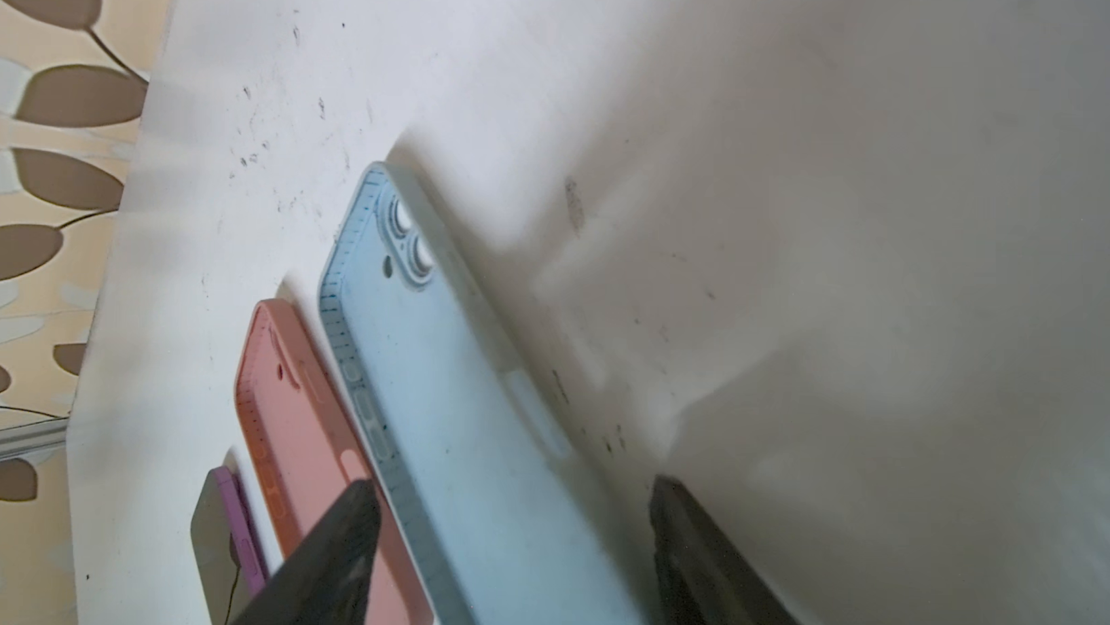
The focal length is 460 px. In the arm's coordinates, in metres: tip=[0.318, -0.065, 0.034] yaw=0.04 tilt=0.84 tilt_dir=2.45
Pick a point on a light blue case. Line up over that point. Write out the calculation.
Light blue case: at (525, 560)
Spot straight below the gripper: (569, 472)
Error right in the picture ≈ -0.015 m
Error up in the picture ≈ -0.026 m
Picture right, in the arm's axes = (cos(yaw), sin(yaw)) = (cos(0.04), sin(0.04)) = (0.999, 0.040)
Picture up, in the arm's axes = (-sin(yaw), cos(yaw)) = (-0.040, 0.999)
Move = error right * picture right + error up * picture up = -0.015 * (0.999, 0.040) + (-0.026) * (-0.040, 0.999) = (-0.014, -0.027) m
New position = tip + move = (0.318, -0.065) + (-0.014, -0.027) = (0.304, -0.092) m
Length of the move = sqrt((-0.014)^2 + (-0.027)^2) = 0.030 m
Already lined up (within 0.02 m)? 0.030 >= 0.02, so no
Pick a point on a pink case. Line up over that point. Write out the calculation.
Pink case: at (308, 456)
Spot straight below the gripper: (569, 472)
Error right in the picture ≈ -0.139 m
Error up in the picture ≈ -0.030 m (measured in the arm's xy plane; from this camera angle, the point appears above the landing spot)
Picture right, in the arm's axes = (cos(yaw), sin(yaw)) = (cos(0.04), sin(0.04)) = (0.999, 0.040)
Picture up, in the arm's axes = (-sin(yaw), cos(yaw)) = (-0.040, 0.999)
Move = error right * picture right + error up * picture up = -0.139 * (0.999, 0.040) + (-0.030) * (-0.040, 0.999) = (-0.138, -0.036) m
New position = tip + move = (0.318, -0.065) + (-0.138, -0.036) = (0.180, -0.101) m
Length of the move = sqrt((-0.138)^2 + (-0.036)^2) = 0.143 m
Already lined up (within 0.02 m)? 0.143 >= 0.02, so no
